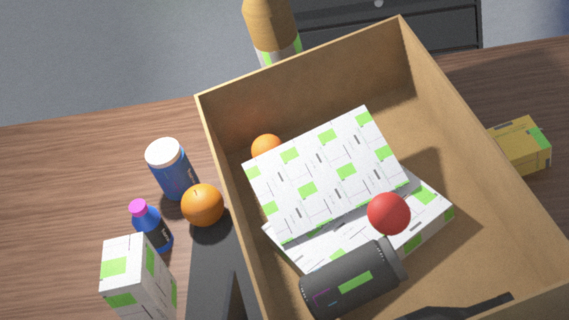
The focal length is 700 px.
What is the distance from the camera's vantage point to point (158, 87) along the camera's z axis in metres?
2.783

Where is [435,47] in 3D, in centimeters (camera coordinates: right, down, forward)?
(48.8, -36.5, 226.1)

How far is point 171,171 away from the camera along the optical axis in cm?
126.4

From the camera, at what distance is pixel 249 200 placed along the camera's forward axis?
1.284 metres

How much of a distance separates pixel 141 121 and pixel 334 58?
473mm

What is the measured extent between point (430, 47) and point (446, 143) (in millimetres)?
1075

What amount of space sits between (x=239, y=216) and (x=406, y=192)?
0.924 ft

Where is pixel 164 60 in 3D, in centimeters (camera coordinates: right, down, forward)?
(-49.8, -41.1, 289.0)

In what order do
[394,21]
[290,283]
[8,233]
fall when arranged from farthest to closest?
1. [8,233]
2. [394,21]
3. [290,283]

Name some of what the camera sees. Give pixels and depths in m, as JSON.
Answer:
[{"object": "jar", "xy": [352, 280], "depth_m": 0.986}, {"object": "box", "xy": [136, 280], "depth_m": 1.037}]

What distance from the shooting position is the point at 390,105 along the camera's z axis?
1.354 m

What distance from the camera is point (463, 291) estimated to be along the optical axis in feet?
3.480

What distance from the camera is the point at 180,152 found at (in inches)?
49.97

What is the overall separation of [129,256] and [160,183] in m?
0.248

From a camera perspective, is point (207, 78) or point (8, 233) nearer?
point (8, 233)

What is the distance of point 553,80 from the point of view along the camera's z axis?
129.7cm

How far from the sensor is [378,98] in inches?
54.11
